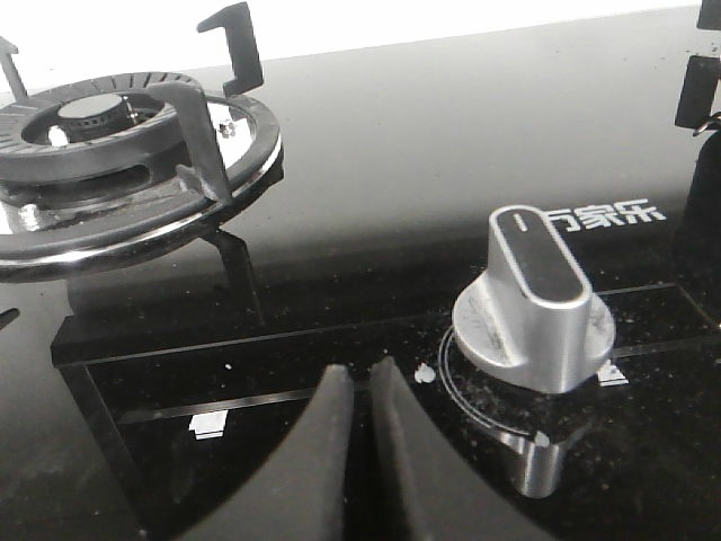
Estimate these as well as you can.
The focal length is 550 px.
Confirm or deny: the silver knob is wider than 0.62 inches.
A. No
B. Yes
Answer: B. Yes
What's the distance from my viewpoint to the silver knob?
A. 13 inches
B. 5 inches
C. 8 inches
Answer: B. 5 inches
